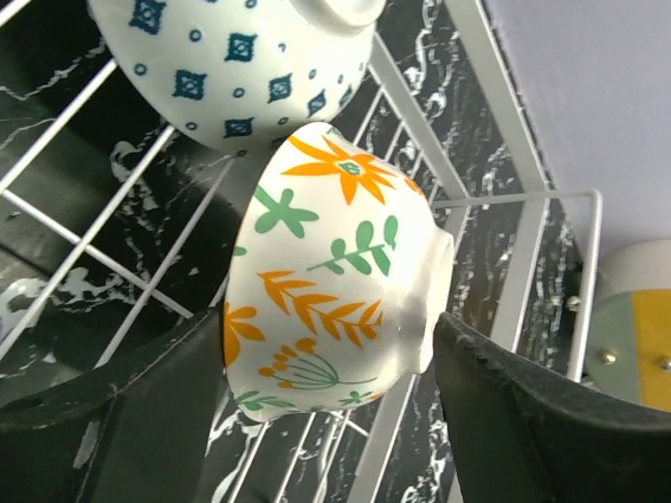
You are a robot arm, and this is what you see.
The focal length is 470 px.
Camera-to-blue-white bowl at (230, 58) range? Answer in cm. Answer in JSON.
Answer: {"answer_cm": 13.4}
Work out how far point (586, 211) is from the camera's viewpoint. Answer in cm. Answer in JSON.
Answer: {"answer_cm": 74.0}
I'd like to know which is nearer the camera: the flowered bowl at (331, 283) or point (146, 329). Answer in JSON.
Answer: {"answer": "flowered bowl at (331, 283)"}
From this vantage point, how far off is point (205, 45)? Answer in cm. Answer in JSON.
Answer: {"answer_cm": 13.1}
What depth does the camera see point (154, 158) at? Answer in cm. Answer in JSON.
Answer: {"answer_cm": 20.8}
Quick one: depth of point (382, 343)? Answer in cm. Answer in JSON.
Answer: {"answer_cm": 13.5}
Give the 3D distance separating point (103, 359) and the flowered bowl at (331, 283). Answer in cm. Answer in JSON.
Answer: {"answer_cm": 11.7}
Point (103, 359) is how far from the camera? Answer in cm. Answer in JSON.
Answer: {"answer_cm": 18.8}
